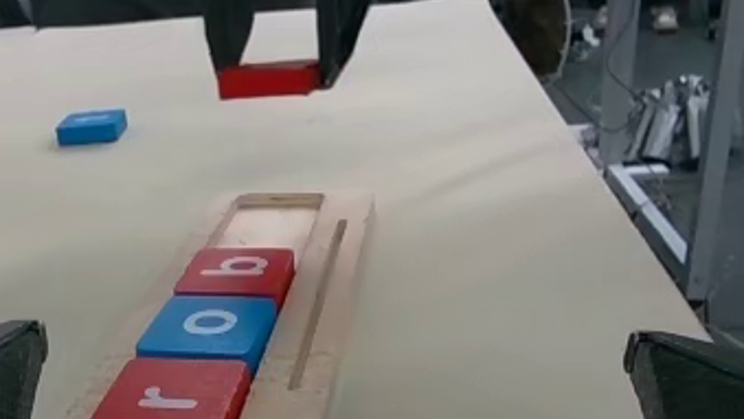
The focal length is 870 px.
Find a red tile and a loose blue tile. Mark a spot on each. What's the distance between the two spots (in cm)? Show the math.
Red tile: at (266, 77), depth ~ 32.7 cm
Loose blue tile: at (93, 128), depth ~ 43.0 cm
Gap across the image ~ 8.7 cm
Depth gap = 43.0 - 32.7 = 10.3 cm
Total distance = sqrt(gap across the image**2 + depth gap**2) = sqrt(8.7**2 + 10.3**2) = 13.5 cm
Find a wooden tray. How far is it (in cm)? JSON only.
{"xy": [321, 365], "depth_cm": 20.9}
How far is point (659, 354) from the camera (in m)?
0.10
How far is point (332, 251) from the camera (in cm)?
27.5
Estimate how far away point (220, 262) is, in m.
0.26
